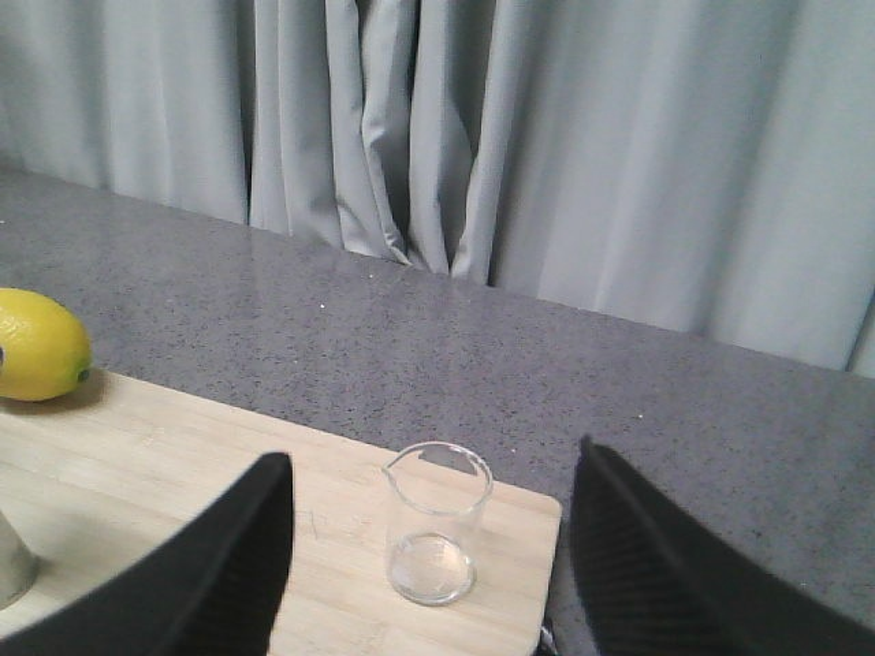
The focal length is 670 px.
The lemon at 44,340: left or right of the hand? Left
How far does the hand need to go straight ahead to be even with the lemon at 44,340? 26.3 cm
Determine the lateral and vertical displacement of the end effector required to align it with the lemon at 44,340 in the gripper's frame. 22.6 cm left; 8.1 cm down
